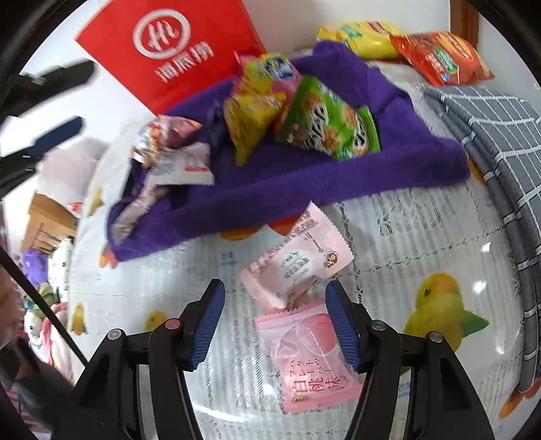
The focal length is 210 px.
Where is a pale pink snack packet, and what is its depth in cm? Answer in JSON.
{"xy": [314, 251], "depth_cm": 12.9}
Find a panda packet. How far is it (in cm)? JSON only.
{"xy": [318, 121], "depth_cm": 14.2}
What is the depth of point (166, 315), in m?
0.167
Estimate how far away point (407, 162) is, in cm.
11.9
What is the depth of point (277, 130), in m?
0.176
